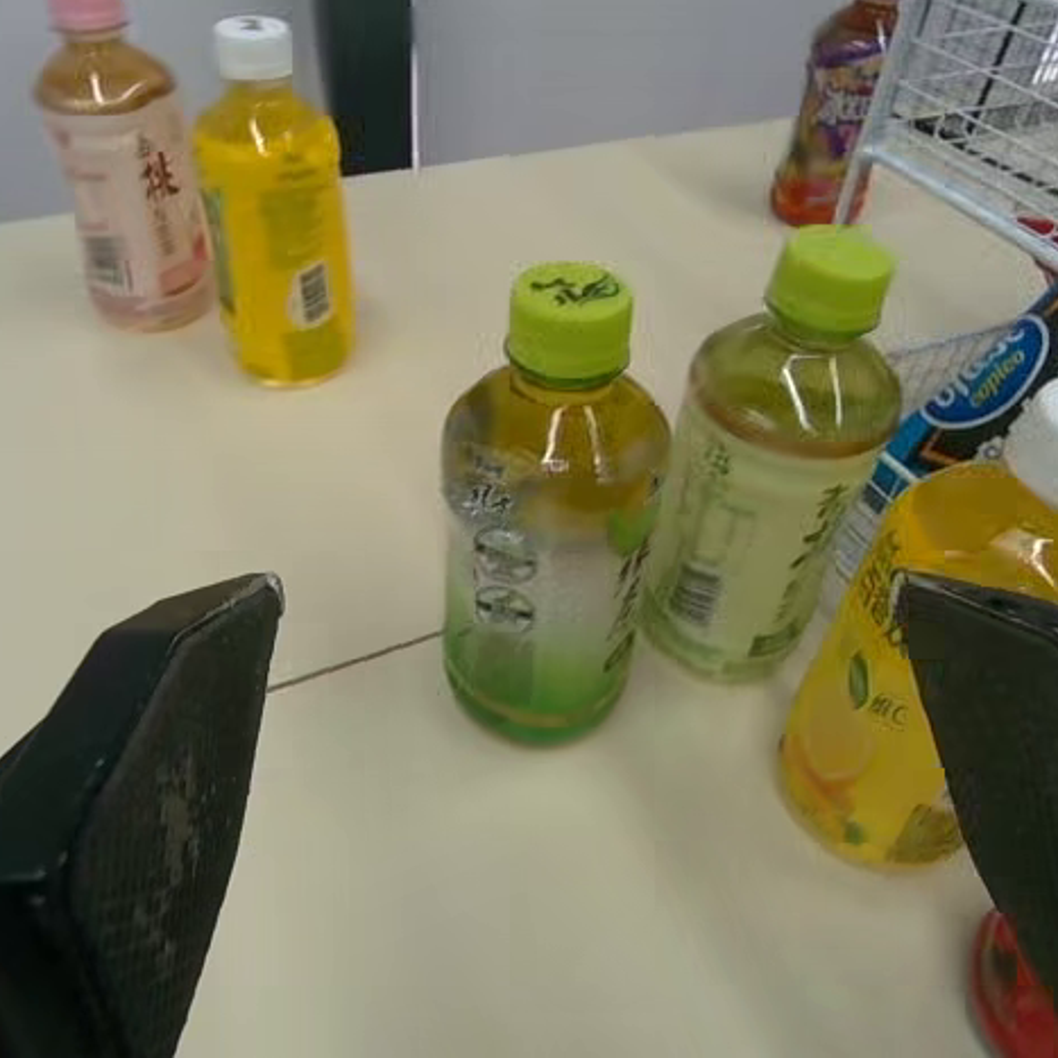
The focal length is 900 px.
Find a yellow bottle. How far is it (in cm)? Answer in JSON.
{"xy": [266, 146], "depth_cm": 35.3}
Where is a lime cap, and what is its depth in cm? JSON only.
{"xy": [834, 275], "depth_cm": 22.5}
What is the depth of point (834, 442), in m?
0.245
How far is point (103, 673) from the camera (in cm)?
7.2
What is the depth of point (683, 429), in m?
0.275
